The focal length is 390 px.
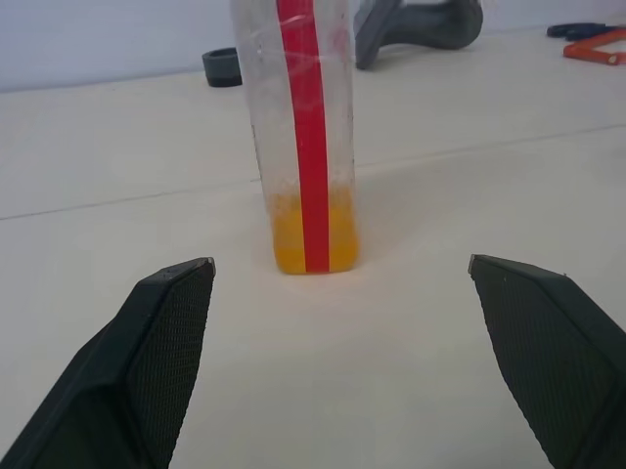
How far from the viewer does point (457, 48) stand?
542 millimetres

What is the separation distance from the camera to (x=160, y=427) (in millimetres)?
67

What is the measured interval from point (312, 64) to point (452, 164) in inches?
6.27

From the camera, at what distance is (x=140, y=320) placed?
0.217ft

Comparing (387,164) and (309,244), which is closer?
(309,244)

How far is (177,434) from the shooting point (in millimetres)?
74

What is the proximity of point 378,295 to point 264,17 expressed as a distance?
0.403ft

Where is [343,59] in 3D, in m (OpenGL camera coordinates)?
(0.011, 0.071, -0.153)

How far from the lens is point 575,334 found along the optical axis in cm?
6.5

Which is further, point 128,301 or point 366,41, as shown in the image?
point 366,41

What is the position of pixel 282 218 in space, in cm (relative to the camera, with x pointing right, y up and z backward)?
(-1.5, 0.9, -18.2)

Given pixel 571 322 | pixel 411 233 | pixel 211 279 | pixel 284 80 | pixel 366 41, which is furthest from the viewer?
pixel 366 41

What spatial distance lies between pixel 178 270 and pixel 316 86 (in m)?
0.098

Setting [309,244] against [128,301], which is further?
[309,244]

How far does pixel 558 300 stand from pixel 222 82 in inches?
19.62

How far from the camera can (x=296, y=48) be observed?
14.4 centimetres

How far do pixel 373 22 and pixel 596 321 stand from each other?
0.499m

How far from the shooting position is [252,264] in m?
0.202

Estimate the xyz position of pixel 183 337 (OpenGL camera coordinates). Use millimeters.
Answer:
(-27, -20, -78)

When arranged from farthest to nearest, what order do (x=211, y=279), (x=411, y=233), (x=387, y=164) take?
(x=387, y=164) → (x=411, y=233) → (x=211, y=279)

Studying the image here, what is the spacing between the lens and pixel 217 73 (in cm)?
48.9

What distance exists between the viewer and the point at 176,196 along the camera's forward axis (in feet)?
0.882

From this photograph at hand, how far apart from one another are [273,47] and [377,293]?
112 mm
